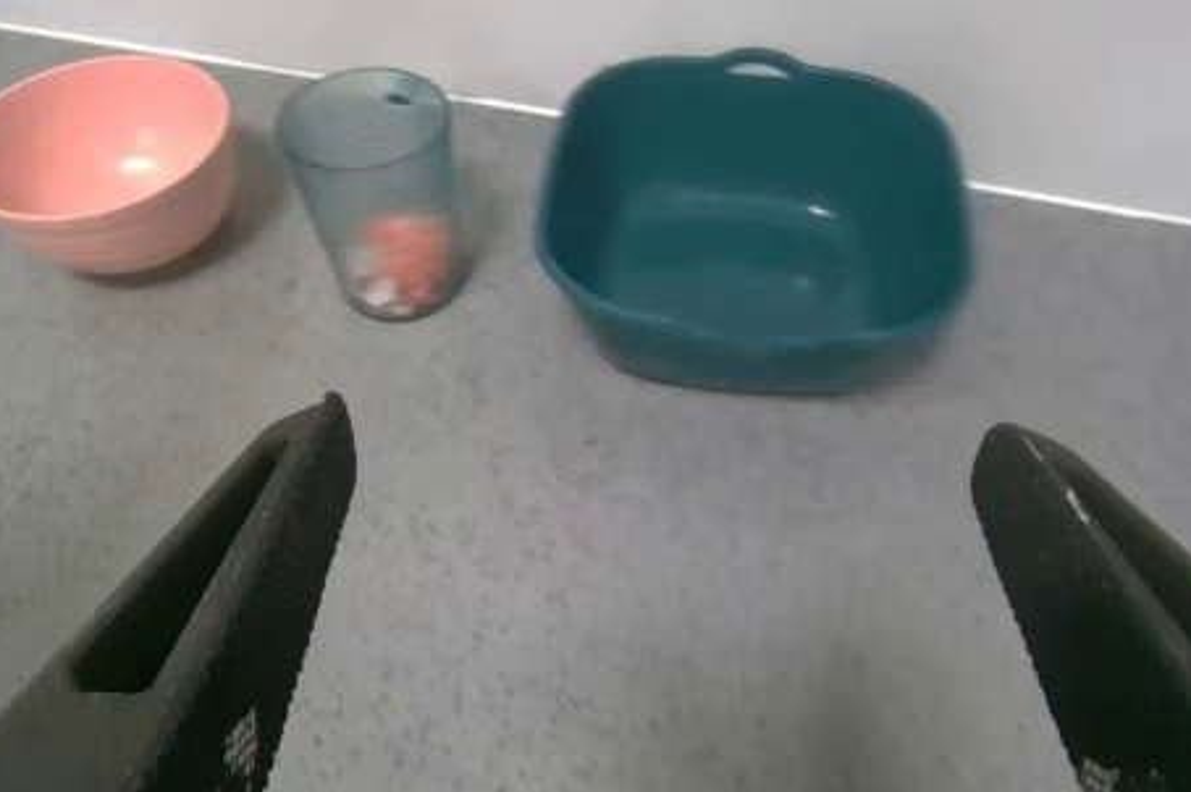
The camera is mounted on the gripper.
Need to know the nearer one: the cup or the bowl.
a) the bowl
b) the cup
b
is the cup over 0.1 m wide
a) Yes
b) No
b
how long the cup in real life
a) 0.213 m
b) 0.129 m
b
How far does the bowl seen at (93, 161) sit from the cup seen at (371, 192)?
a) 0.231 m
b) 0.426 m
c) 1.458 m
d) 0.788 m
a
